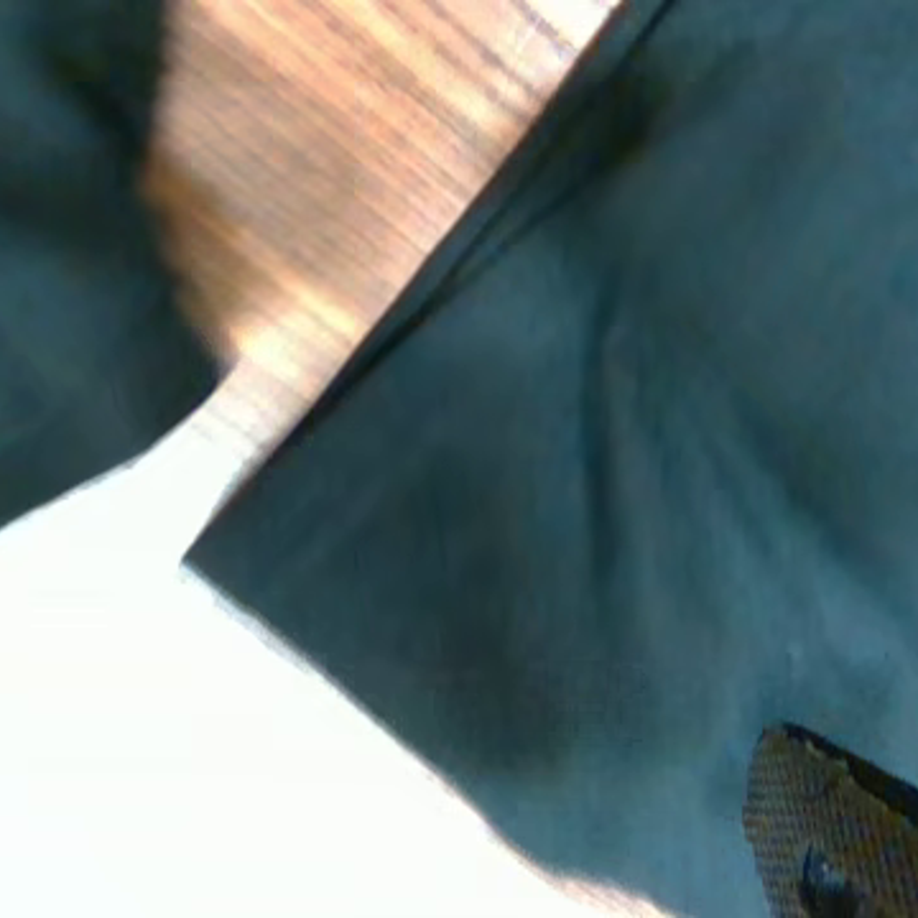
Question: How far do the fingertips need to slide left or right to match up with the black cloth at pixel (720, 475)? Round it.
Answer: 7 centimeters right.

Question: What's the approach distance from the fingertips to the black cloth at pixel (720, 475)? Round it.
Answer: 7 centimeters.

